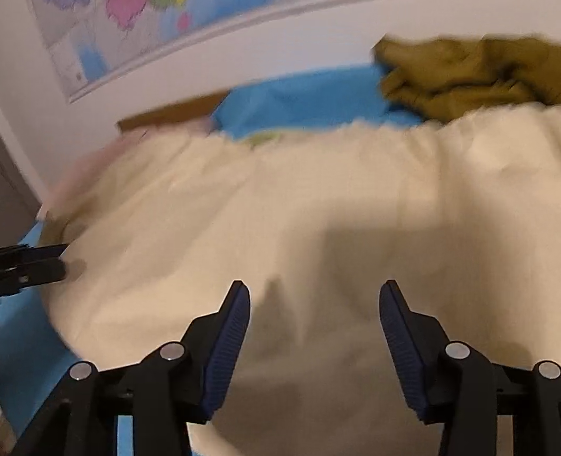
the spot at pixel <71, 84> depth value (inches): 25.2
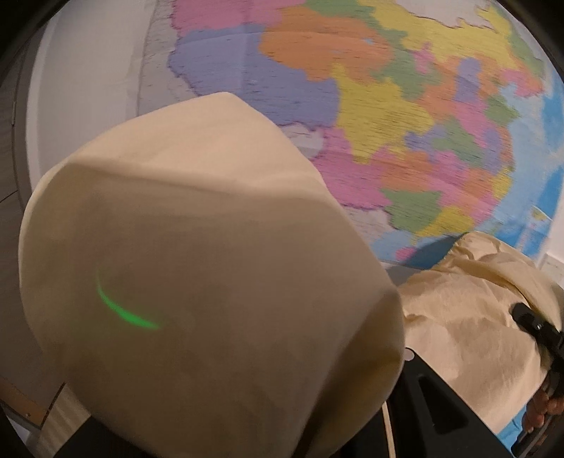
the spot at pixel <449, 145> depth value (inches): 8.5
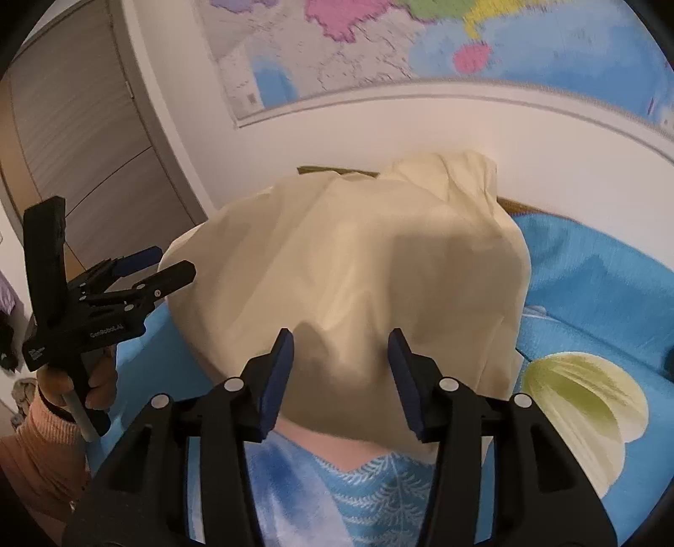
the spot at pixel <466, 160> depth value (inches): 7.1
